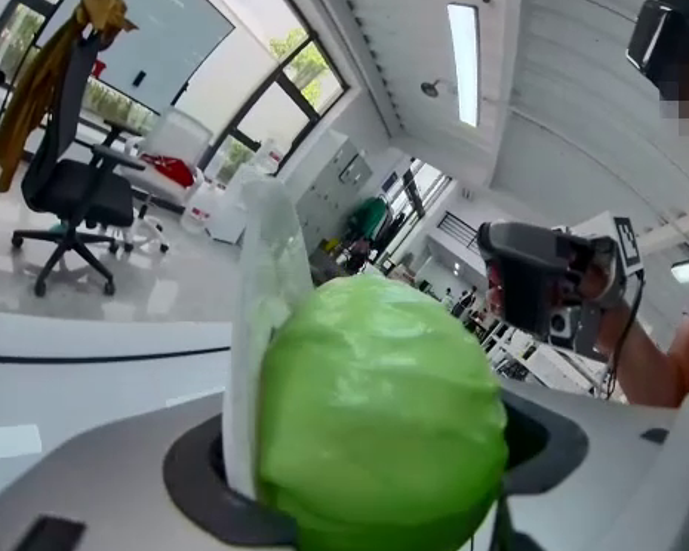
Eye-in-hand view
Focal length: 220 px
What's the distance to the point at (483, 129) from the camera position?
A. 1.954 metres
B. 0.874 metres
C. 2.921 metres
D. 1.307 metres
A.
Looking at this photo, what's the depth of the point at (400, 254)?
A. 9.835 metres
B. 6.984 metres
B.
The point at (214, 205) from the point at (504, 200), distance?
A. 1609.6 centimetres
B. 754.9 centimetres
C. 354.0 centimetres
C.
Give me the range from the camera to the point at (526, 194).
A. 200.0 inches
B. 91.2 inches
B.
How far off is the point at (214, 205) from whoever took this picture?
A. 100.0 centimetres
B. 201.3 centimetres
B.
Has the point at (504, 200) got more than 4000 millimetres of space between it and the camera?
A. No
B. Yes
A.
